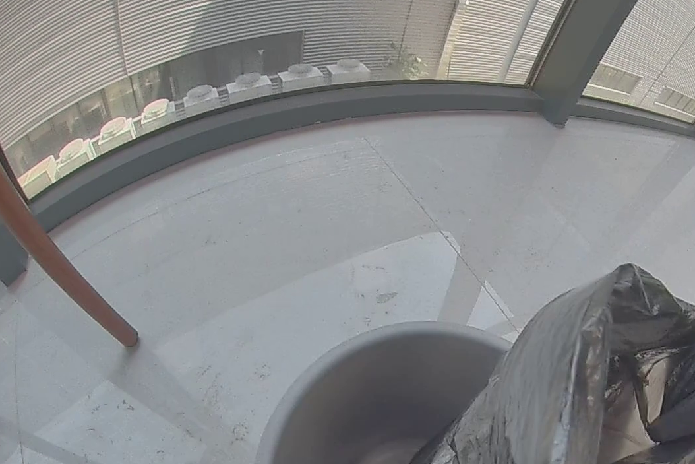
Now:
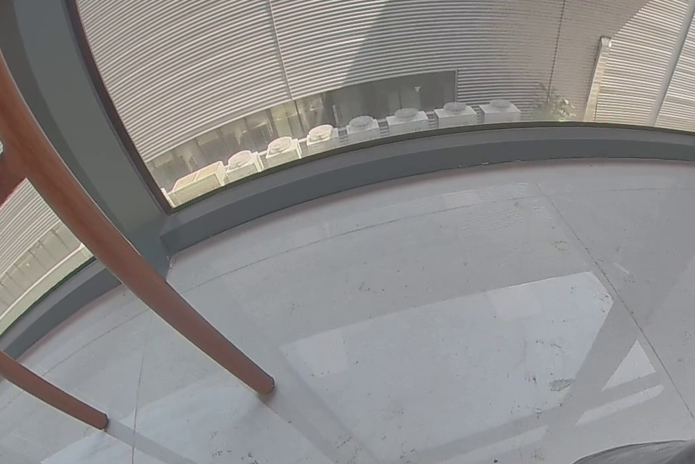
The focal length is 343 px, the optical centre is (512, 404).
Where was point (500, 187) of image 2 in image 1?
[331, 143]
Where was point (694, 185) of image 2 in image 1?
[516, 132]
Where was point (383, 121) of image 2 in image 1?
[223, 89]
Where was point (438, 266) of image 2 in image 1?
[276, 216]
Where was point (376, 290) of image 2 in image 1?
[221, 244]
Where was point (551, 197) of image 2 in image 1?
[379, 148]
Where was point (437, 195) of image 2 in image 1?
[273, 155]
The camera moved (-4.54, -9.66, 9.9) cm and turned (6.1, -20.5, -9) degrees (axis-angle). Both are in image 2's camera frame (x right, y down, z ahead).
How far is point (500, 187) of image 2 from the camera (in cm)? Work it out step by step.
Match in image 1: (331, 143)
Lens distortion: too large to triangulate
Depth by eye: about 65.6 cm
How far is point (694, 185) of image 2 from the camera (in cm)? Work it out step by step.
Match in image 1: (516, 132)
Lens distortion: too large to triangulate
Depth by eye: about 77.1 cm
